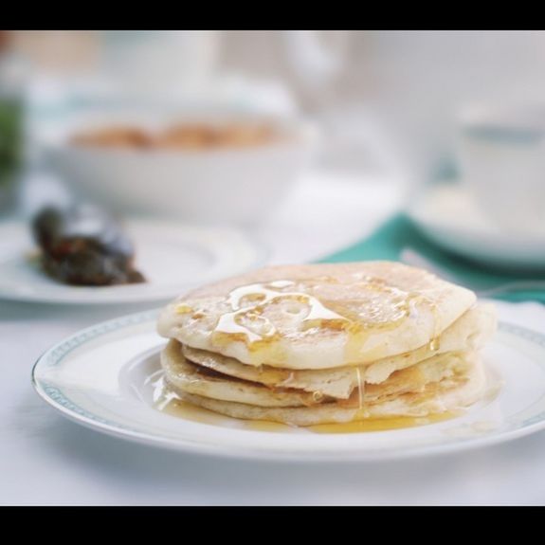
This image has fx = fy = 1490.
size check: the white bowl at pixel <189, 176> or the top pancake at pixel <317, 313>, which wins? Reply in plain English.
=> The white bowl, in real size.
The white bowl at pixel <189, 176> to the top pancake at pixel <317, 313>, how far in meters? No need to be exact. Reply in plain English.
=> About 0.39 meters.
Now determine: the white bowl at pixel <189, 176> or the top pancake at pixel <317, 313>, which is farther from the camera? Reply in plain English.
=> The white bowl is more distant.
